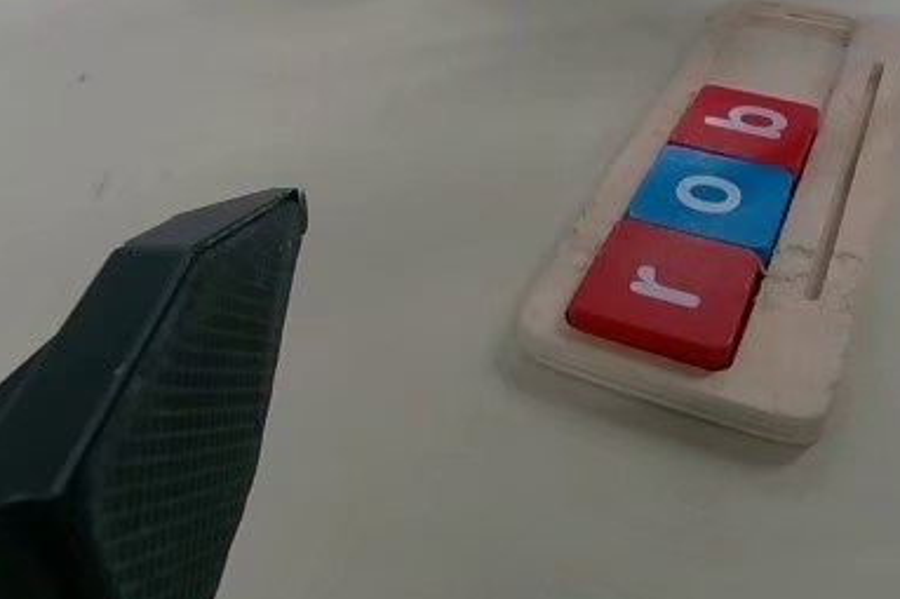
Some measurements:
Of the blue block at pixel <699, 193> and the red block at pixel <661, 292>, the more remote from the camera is the blue block.
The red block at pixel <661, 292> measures 0.031 m across.
